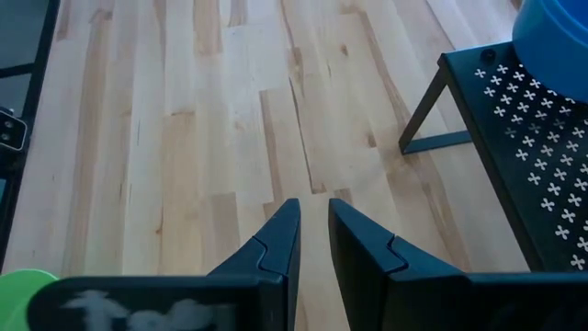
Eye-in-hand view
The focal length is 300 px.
[request] How far does the spot at pixel [220, 207] lie from the point of view of this shot? No need to be exact. Answer in a sentence.
[reply] The camera is 34 cm from the spot at pixel [220, 207].
[request] Of the spot at pixel [534, 185] and the spot at pixel [152, 200], which one is farther from the camera? Tell me briefly.
[reply] The spot at pixel [152, 200], I'd say.
[request] Going by depth from the camera, is the spot at pixel [550, 165] the nearer one relative to the spot at pixel [294, 85]?
[reply] Yes.
[request] What's the range from the camera to the spot at pixel [20, 25]? No need to be exact. Answer in a sentence.
[reply] It's roughly 49 cm from the lens.
[request] Distance of the spot at pixel [205, 67] from camera < 20 cm?
[reply] No.
